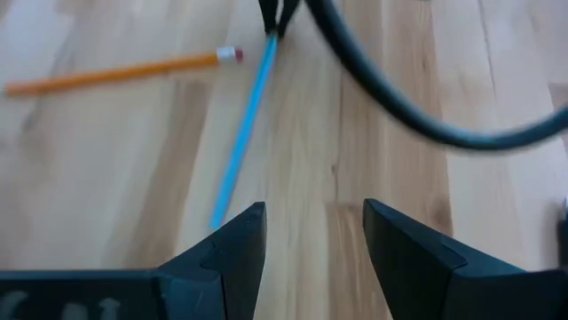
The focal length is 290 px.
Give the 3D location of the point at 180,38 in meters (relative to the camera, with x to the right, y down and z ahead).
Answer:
(-0.089, -0.104, 0.238)

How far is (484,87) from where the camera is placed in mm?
225

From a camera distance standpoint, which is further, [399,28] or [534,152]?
[399,28]

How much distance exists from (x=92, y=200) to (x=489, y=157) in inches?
10.79

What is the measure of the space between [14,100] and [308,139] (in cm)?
22.2

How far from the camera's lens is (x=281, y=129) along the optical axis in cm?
20.9

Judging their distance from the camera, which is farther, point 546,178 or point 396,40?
point 396,40

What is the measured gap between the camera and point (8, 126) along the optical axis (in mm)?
206

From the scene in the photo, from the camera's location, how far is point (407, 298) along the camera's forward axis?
0.075 m

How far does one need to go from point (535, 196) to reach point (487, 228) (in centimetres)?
4.4

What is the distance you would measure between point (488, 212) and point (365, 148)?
9.1 cm

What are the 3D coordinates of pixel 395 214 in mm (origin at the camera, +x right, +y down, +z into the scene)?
(34, 16, 91)

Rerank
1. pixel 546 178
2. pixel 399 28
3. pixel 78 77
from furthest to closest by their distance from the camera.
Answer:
pixel 399 28
pixel 78 77
pixel 546 178

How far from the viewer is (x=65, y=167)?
19.5cm

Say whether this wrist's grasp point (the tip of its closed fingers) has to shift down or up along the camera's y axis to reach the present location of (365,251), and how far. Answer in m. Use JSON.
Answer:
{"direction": "down", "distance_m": 0.035}

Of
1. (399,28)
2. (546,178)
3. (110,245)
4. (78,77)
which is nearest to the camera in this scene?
(110,245)

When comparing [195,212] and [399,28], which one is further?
[399,28]

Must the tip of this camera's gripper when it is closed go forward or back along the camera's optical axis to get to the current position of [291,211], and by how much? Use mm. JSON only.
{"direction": "forward", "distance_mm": 78}

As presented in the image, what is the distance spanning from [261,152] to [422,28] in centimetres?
18.0

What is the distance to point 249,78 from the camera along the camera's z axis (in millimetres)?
225

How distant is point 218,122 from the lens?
21.0cm

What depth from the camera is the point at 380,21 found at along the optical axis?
0.814ft

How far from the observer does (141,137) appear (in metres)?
0.205

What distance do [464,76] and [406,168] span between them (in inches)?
3.90

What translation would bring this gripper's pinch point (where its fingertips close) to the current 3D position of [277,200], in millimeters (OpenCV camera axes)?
(-16, 5, 80)

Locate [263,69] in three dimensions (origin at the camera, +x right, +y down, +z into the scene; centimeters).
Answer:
(-1.9, -7.4, 22.7)

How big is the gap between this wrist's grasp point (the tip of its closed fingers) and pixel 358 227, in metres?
0.085
